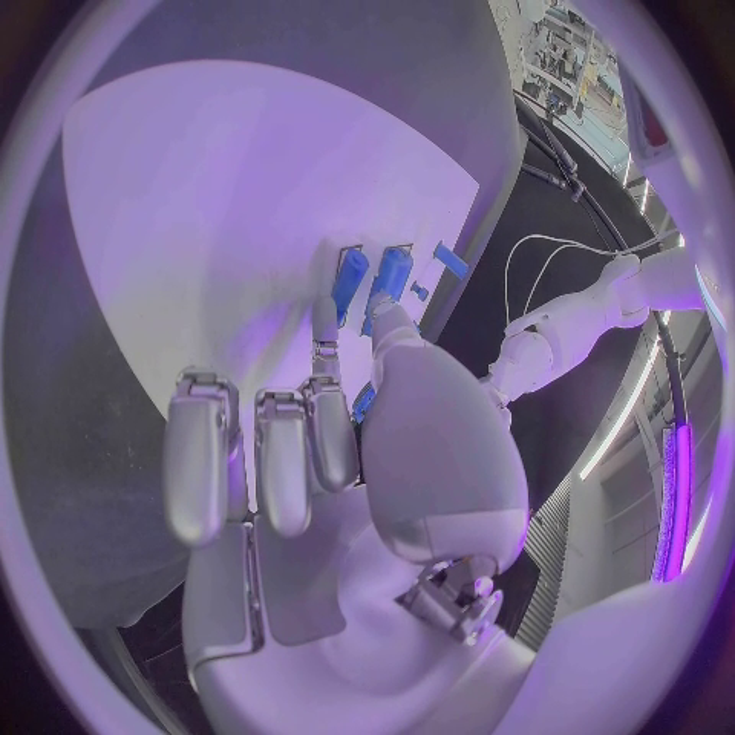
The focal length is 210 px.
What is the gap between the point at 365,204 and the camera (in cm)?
11.6

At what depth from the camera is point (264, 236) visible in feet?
0.27

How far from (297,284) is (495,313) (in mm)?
766

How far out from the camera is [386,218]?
13.8 centimetres

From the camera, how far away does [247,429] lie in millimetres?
152

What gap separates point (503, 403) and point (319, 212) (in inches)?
15.08

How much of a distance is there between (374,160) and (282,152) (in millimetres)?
59

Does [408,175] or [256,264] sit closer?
[256,264]

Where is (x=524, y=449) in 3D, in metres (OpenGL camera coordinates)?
(0.796, -0.324, -0.785)

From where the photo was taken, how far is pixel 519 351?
29.5cm

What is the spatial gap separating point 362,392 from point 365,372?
45mm

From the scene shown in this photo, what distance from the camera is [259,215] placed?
74mm

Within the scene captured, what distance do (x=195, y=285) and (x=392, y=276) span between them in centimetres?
11.9

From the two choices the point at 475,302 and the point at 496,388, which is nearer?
the point at 496,388

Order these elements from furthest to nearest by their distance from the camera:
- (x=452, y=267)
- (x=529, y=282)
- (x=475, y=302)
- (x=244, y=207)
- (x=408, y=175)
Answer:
(x=475, y=302), (x=529, y=282), (x=452, y=267), (x=408, y=175), (x=244, y=207)

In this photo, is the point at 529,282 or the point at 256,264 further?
the point at 529,282

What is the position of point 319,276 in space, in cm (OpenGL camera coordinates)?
(-2.6, 4.6, -12.5)

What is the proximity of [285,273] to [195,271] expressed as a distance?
0.158 ft

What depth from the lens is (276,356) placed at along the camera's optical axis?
0.14 m

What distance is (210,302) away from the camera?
0.08 meters

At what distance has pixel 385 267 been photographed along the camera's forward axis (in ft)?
0.45

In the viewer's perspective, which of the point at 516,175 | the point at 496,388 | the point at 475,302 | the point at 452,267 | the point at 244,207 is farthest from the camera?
the point at 475,302

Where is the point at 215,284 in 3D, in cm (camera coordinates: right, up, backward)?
(-6.4, 2.9, -7.6)
